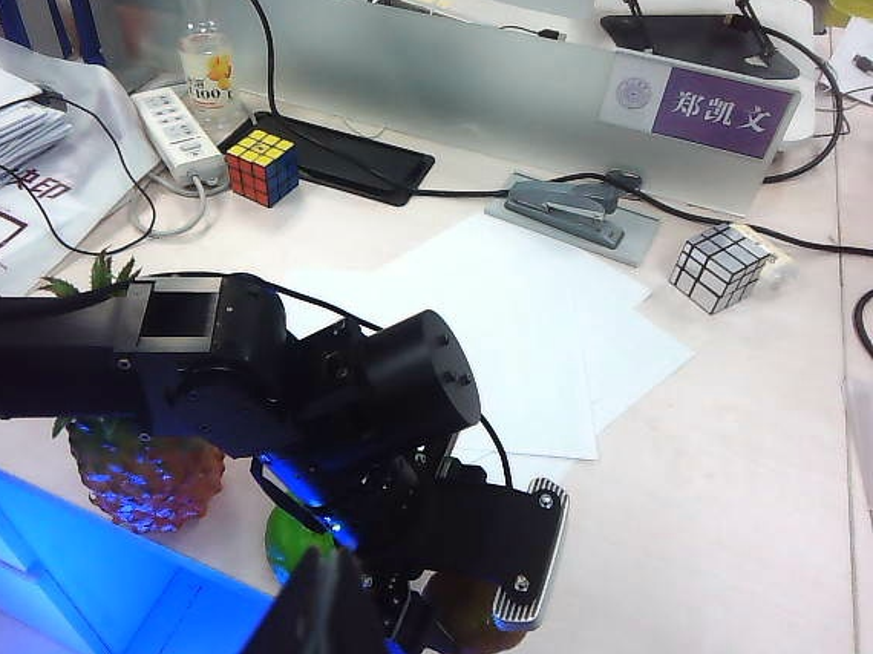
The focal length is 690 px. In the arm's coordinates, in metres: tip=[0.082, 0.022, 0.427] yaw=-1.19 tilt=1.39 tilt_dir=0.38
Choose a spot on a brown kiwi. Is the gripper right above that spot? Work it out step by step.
Brown kiwi: at (463, 622)
Where the gripper would land: below the picture
Gap right in the picture ~ 0.054 m
Gap up in the picture ~ 0.130 m
Picture right, in the arm's axes = (cos(yaw), sin(yaw)) = (cos(-1.19), sin(-1.19)) = (0.372, -0.928)
Picture up, in the arm's axes = (-sin(yaw), cos(yaw)) = (0.928, 0.372)
Move = gap right * picture right + gap up * picture up = 0.054 * (0.372, -0.928) + 0.130 * (0.928, 0.372) = (0.141, -0.002) m
Target = tip + move = (0.082, 0.022) + (0.141, -0.002) = (0.223, 0.020) m
Distance to move = sqrt(0.141**2 + (-0.002)**2) = 0.141 m
Lined up (within 0.02 m)? 0.141 >= 0.02, so no
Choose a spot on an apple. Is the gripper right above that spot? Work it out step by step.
Apple: at (293, 539)
Where the gripper would land: below the picture
Gap right in the picture ~ -0.055 m
Gap up in the picture ~ 0.188 m
Picture right, in the arm's axes = (cos(yaw), sin(yaw)) = (cos(-1.19), sin(-1.19)) = (0.372, -0.928)
Picture up, in the arm's axes = (-sin(yaw), cos(yaw)) = (0.928, 0.372)
Move = gap right * picture right + gap up * picture up = -0.055 * (0.372, -0.928) + 0.188 * (0.928, 0.372) = (0.154, 0.121) m
Target = tip + move = (0.082, 0.022) + (0.154, 0.121) = (0.236, 0.143) m
Distance to move = sqrt(0.154**2 + 0.121**2) = 0.196 m
Lined up (within 0.02 m)? 0.196 >= 0.02, so no
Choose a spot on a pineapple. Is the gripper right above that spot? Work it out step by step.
Pineapple: at (137, 472)
Where the gripper would land: below the picture
Gap right in the picture ~ -0.160 m
Gap up in the picture ~ 0.215 m
Picture right, in the arm's axes = (cos(yaw), sin(yaw)) = (cos(-1.19), sin(-1.19)) = (0.372, -0.928)
Picture up, in the arm's axes = (-sin(yaw), cos(yaw)) = (0.928, 0.372)
Move = gap right * picture right + gap up * picture up = -0.160 * (0.372, -0.928) + 0.215 * (0.928, 0.372) = (0.140, 0.228) m
Target = tip + move = (0.082, 0.022) + (0.140, 0.228) = (0.222, 0.250) m
Distance to move = sqrt(0.140**2 + 0.228**2) = 0.268 m
Lined up (within 0.02 m)? 0.268 >= 0.02, so no
